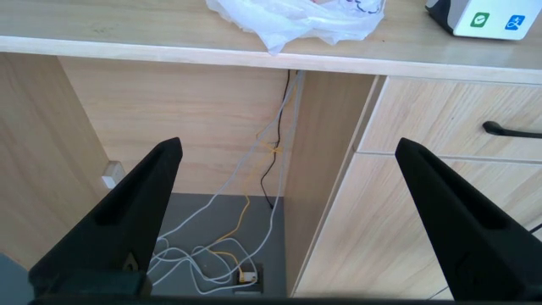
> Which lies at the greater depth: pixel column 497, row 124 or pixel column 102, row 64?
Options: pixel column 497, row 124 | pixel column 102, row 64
pixel column 102, row 64
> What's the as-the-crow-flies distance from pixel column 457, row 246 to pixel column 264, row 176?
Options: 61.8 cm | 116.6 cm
116.6 cm
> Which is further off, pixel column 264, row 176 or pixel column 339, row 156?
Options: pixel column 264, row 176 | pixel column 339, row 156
pixel column 264, row 176
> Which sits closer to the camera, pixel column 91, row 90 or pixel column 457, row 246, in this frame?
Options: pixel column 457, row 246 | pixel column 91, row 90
pixel column 457, row 246
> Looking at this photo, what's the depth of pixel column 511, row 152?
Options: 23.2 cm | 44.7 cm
44.7 cm
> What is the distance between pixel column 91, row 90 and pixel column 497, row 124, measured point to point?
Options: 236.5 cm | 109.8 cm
109.8 cm
